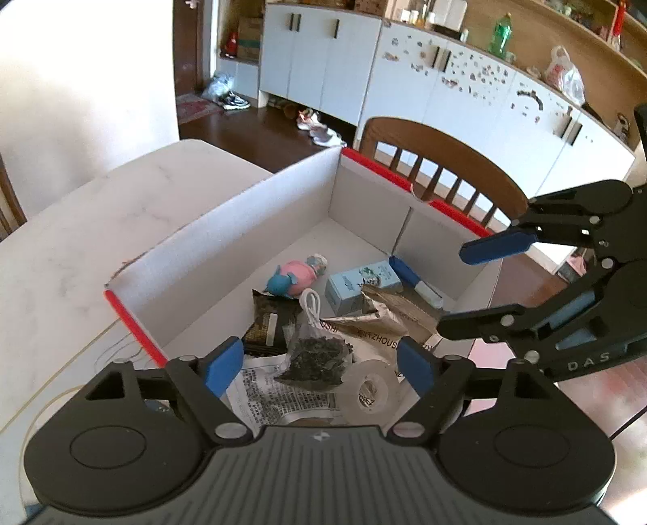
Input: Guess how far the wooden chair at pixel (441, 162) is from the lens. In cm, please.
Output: It's roughly 61.8 centimetres from the lens.
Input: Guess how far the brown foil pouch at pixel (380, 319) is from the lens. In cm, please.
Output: It's roughly 26.2 centimetres from the lens.
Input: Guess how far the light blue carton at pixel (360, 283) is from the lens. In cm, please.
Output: It's roughly 29.3 centimetres from the lens.
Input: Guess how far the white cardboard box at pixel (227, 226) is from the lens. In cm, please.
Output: It's roughly 24.9 centimetres from the lens.
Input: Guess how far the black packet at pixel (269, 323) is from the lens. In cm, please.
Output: It's roughly 25.5 centimetres from the lens.
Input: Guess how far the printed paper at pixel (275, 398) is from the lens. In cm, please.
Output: It's roughly 21.5 centimetres from the lens.
